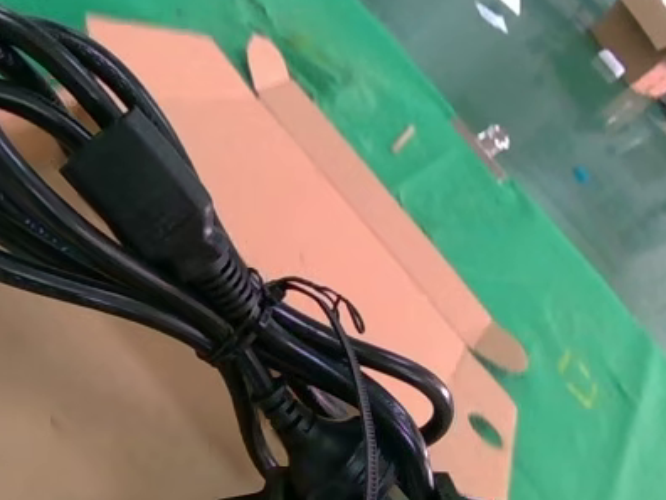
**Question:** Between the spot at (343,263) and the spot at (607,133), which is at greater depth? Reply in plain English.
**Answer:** It's the spot at (607,133).

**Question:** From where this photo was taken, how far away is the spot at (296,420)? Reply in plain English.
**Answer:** Estimated at 5.7in.

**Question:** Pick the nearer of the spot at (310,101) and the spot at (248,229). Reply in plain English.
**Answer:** That would be the spot at (248,229).

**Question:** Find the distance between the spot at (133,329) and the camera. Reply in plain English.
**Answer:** It's about 12.3in away.

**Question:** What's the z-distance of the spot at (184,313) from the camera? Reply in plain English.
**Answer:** The depth is 5.4in.

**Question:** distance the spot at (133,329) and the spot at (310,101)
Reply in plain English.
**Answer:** Close to 10.3in.

